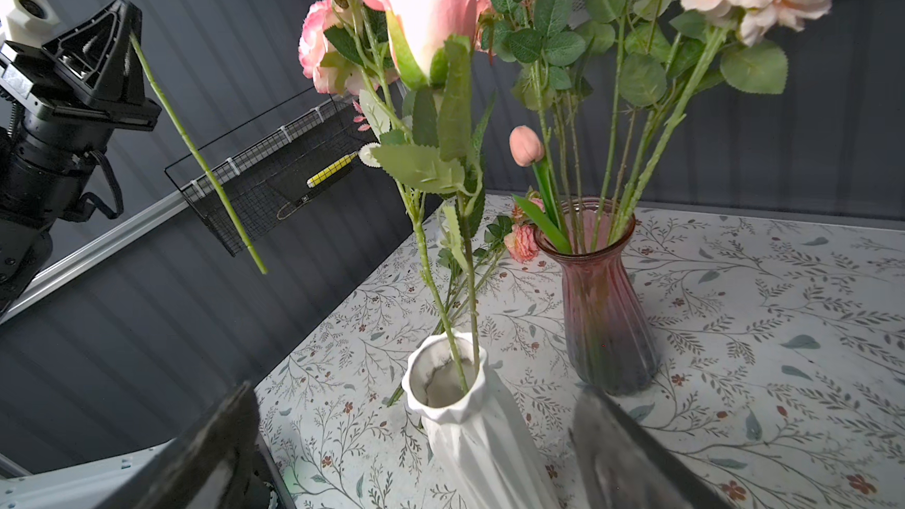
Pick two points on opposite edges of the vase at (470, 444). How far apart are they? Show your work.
Real size ~ 7.4 cm
Endpoints: (439, 462), (523, 417)
Size in pixels = sqrt((523 - 439)**2 + (462 - 417)**2) = 95 px
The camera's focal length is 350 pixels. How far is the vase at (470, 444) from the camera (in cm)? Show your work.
Depth = focal length * real size / size in pixels = 350 * 7.4 / 95 = 27.3 cm
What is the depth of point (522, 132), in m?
0.39
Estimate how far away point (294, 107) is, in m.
0.79
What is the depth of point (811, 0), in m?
0.20
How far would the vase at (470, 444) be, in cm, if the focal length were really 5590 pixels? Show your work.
Depth = focal length * real size / size in pixels = 5590 * 7.4 / 95 = 435.4 cm
